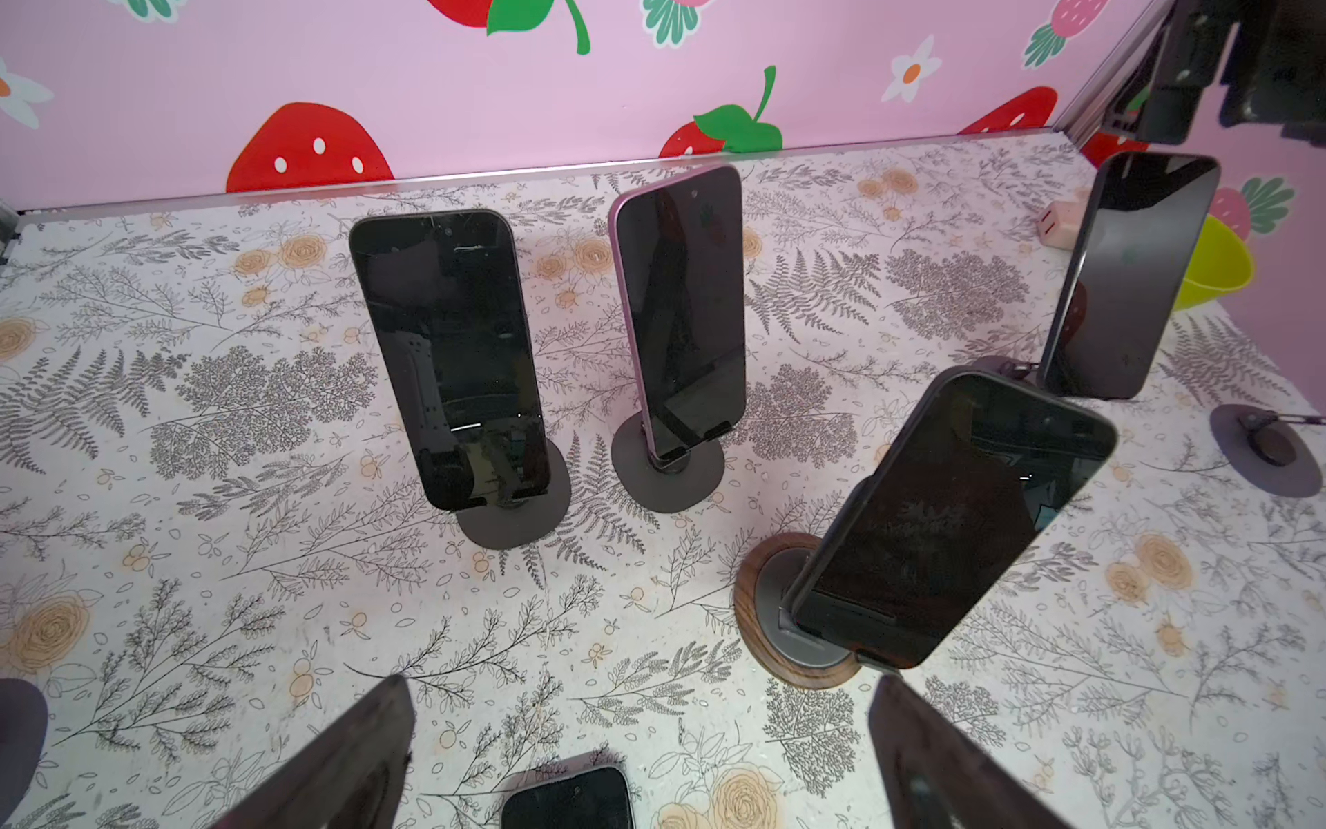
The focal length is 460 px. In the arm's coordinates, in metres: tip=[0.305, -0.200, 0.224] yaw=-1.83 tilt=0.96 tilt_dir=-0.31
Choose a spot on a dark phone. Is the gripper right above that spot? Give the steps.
Dark phone: pixel (582, 801)
Where the gripper would land: (616, 704)
Gap right in the image ≈ -0.017 m
Gap up in the image ≈ -0.044 m
Image right, in the arm's axes = (cos(yaw), sin(yaw)) = (cos(-1.83), sin(-1.83)) = (-0.256, -0.967)
Image up, in the arm's axes = (-sin(yaw), cos(yaw)) = (0.967, -0.256)
Move = gap right × image right + gap up × image up = -0.017 × (-0.256, -0.967) + (-0.044) × (0.967, -0.256) = (-0.038, 0.028) m
Goal = tip + move = (0.305, -0.200) + (-0.038, 0.028) = (0.267, -0.172) m
Distance to move = √((-0.038)² + 0.028²) = 0.047 m
Lined up (within 0.02 m)? 0.047 ≥ 0.02, so no
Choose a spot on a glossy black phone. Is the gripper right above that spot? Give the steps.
Glossy black phone: pixel (435, 263)
Where the gripper would land: (616, 704)
Gap right in the image ≈ -0.090 m
Gap up in the image ≈ 0.169 m
Image right, in the arm's axes = (cos(yaw), sin(yaw)) = (cos(-1.83), sin(-1.83)) = (-0.256, -0.967)
Image up, in the arm's axes = (-sin(yaw), cos(yaw)) = (0.967, -0.256)
Move = gap right × image right + gap up × image up = -0.090 × (-0.256, -0.967) + 0.169 × (0.967, -0.256) = (0.186, 0.044) m
Goal = tip + move = (0.305, -0.200) + (0.186, 0.044) = (0.491, -0.156) m
Distance to move = √(0.186² + 0.044²) = 0.191 m
Lined up (within 0.02 m)? 0.191 ≥ 0.02, so no
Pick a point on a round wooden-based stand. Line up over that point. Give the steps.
Round wooden-based stand: pixel (798, 658)
Where the gripper would land: (616, 704)
Gap right in the image ≈ 0.114 m
Gap up in the image ≈ 0.022 m
Image right, in the arm's axes = (cos(yaw), sin(yaw)) = (cos(-1.83), sin(-1.83)) = (-0.256, -0.967)
Image up, in the arm's axes = (-sin(yaw), cos(yaw)) = (0.967, -0.256)
Move = gap right × image right + gap up × image up = 0.114 × (-0.256, -0.967) + 0.022 × (0.967, -0.256) = (-0.008, -0.116) m
Goal = tip + move = (0.305, -0.200) + (-0.008, -0.116) = (0.297, -0.316) m
Distance to move = √((-0.008)² + (-0.116)²) = 0.116 m
Lined up to begin with (within 0.02 m)? 0.116 ≥ 0.02, so no
